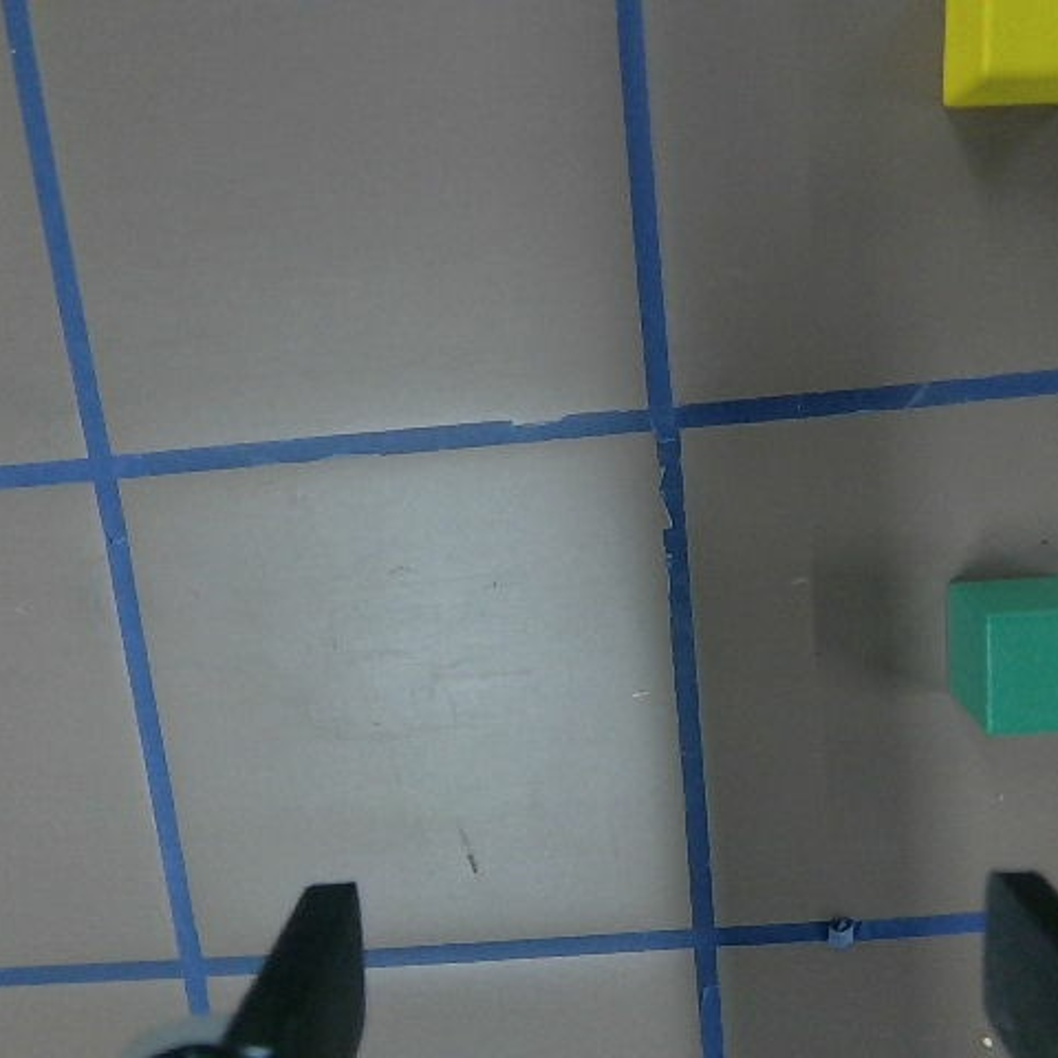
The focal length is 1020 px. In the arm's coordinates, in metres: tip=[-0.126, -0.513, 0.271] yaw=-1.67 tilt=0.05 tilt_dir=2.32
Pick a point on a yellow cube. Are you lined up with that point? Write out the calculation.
Yellow cube: pixel (1017, 54)
Spot straight below the gripper: (642, 568)
Error right in the picture ≈ 0.128 m
Error up in the picture ≈ 0.187 m
Picture right, in the arm's axes = (cos(yaw), sin(yaw)) = (cos(-1.67), sin(-1.67)) = (-0.099, -0.995)
Picture up, in the arm's axes = (-sin(yaw), cos(yaw)) = (0.995, -0.099)
Move = error right × picture right + error up × picture up = 0.128 × (-0.099, -0.995) + 0.187 × (0.995, -0.099) = (0.173, -0.146) m
Goal = tip + move = (-0.126, -0.513) + (0.173, -0.146) = (0.047, -0.659) m
Distance to move = √(0.173² + (-0.146)²) = 0.226 m
Lined up (within 0.02 m)? 0.226 ≥ 0.02, so no
